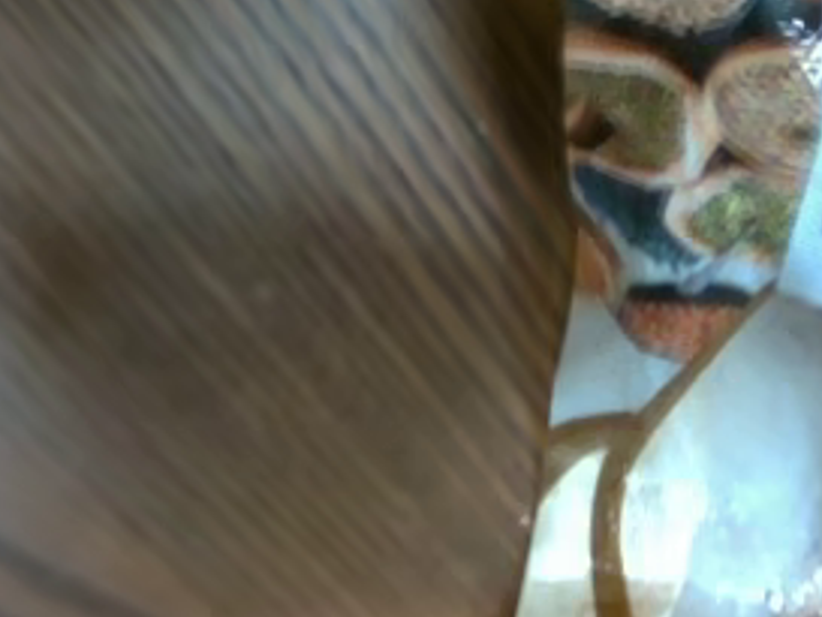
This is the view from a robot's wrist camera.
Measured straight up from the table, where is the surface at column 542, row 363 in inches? 0.0 inches
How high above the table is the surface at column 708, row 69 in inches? 1.6 inches
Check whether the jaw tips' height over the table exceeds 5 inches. No
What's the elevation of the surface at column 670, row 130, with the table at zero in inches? 1.5 inches
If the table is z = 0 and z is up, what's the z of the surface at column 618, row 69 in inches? 1.4 inches
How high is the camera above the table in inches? 5.0 inches
